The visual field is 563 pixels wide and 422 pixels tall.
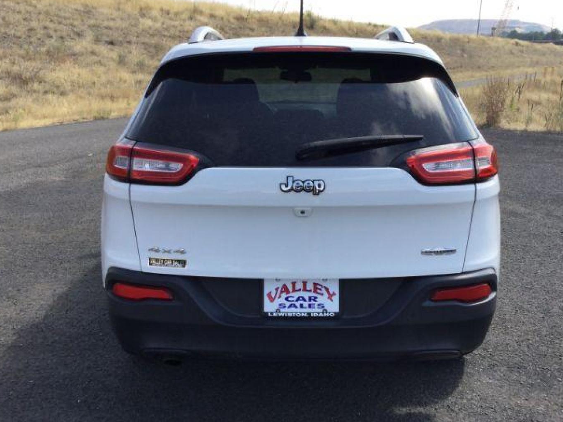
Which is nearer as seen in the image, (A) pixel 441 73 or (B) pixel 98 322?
(A) pixel 441 73

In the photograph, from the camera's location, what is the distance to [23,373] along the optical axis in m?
3.31

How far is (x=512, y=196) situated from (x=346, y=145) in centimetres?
568

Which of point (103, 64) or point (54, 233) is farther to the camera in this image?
point (103, 64)

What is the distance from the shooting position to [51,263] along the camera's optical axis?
5105 mm

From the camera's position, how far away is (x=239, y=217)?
2.53 metres

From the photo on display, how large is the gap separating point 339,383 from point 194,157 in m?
1.50

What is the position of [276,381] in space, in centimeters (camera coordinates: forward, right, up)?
(323, -3, -92)

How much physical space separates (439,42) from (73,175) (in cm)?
5909

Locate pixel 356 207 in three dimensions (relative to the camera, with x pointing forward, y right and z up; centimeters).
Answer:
(249, 31, 1)

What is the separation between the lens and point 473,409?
2947mm

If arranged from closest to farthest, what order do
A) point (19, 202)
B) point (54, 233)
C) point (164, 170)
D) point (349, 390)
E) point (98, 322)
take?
point (164, 170)
point (349, 390)
point (98, 322)
point (54, 233)
point (19, 202)

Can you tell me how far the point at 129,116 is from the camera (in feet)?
57.2

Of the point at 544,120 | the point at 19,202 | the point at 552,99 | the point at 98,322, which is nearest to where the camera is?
the point at 98,322

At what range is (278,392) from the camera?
3.12 metres

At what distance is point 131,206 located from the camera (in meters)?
2.62

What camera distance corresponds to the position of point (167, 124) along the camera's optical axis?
265 centimetres

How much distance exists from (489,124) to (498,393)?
39.0ft

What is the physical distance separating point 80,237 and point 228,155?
12.2 feet

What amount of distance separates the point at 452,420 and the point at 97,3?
4284 centimetres

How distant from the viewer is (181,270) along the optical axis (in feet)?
8.48

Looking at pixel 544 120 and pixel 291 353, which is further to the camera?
pixel 544 120

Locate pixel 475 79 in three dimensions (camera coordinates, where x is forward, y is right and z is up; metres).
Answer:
(34.57, 11.25, 7.61)
